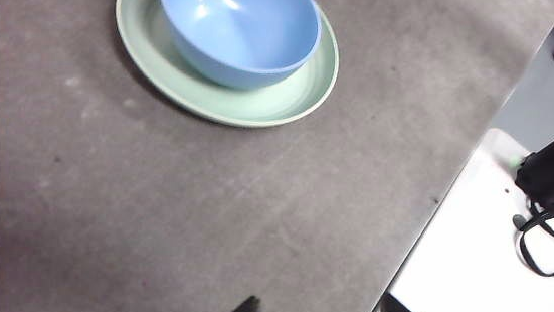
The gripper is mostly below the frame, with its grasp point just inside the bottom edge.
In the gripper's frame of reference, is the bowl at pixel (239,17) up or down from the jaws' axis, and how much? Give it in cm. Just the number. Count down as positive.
-8.0
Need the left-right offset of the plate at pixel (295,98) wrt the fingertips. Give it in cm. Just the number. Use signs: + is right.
-2.7
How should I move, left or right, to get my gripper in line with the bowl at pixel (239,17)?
left
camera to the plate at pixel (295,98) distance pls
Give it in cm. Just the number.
43.4
